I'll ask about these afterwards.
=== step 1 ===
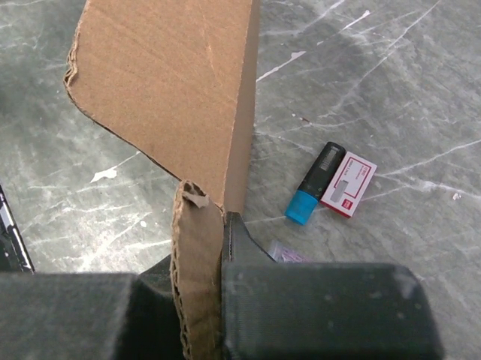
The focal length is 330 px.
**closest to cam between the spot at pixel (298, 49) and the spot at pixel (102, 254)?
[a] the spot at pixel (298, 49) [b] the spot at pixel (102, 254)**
b

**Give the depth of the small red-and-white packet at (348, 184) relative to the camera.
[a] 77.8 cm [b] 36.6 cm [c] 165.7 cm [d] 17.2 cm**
b

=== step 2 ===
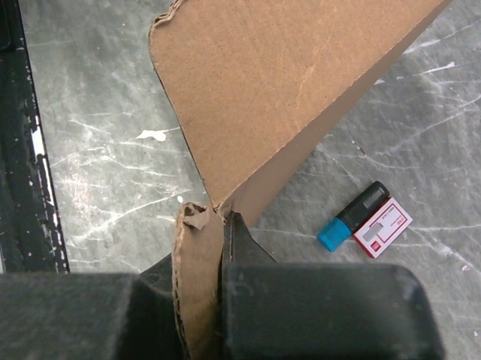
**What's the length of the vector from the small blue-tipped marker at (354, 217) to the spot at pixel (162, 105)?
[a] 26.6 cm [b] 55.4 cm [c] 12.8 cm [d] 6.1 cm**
a

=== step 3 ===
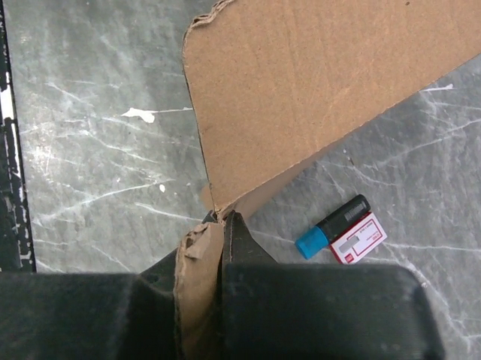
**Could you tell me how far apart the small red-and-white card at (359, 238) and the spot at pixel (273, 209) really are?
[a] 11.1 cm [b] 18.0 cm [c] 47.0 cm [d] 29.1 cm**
a

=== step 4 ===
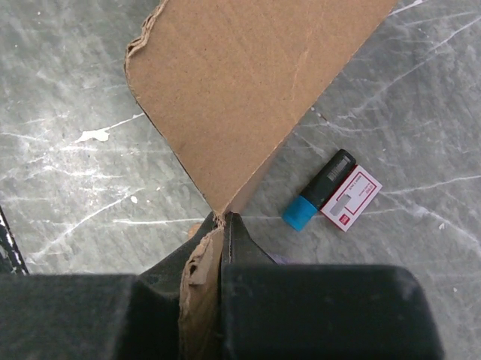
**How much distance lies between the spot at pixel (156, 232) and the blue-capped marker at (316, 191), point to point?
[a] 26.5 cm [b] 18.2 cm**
b

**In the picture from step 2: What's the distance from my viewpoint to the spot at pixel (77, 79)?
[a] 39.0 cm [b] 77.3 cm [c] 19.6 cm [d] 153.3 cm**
a

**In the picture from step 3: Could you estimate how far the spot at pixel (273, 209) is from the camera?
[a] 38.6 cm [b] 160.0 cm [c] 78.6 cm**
a

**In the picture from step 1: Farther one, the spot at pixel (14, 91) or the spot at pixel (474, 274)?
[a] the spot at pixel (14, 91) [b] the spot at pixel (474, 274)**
a

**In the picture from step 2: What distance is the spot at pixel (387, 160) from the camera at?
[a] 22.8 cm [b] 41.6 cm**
b

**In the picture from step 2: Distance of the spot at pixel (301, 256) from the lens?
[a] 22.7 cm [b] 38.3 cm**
b

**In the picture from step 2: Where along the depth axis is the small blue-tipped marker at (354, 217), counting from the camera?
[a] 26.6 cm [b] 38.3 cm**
b

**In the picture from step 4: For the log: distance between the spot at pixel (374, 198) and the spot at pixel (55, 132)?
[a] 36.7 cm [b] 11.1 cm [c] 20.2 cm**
a

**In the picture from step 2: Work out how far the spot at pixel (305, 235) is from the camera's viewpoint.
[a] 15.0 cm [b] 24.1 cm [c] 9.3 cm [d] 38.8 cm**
d

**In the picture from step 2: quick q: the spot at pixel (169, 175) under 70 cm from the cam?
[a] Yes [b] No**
a

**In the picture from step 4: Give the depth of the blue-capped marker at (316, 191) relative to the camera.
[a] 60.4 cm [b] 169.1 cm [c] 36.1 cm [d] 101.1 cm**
c

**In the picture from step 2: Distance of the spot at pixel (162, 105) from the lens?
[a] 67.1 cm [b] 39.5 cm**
b

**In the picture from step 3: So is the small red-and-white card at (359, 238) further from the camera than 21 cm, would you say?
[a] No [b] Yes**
b

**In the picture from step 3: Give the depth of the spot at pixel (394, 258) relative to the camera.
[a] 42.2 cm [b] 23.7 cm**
a

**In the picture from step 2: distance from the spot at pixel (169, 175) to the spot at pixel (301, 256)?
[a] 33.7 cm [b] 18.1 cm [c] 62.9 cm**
b

